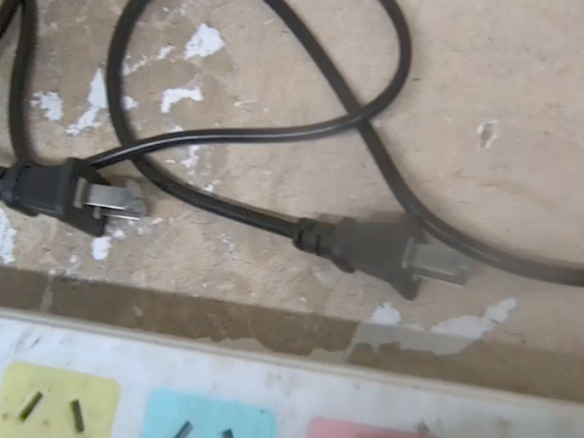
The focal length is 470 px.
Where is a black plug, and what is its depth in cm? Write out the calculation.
Location: (66, 191)
Endpoints: (47, 215), (65, 161)
Size in the image = √((65 − 47)² + (215 − 161)²) = 57 px
True size ≈ 1.6 cm
Depth = focal length × true size ÷ size in the image = 470 × 1.6 ÷ 57 = 13.2 cm
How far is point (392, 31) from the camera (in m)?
0.171
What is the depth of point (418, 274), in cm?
13.5
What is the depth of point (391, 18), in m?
0.164
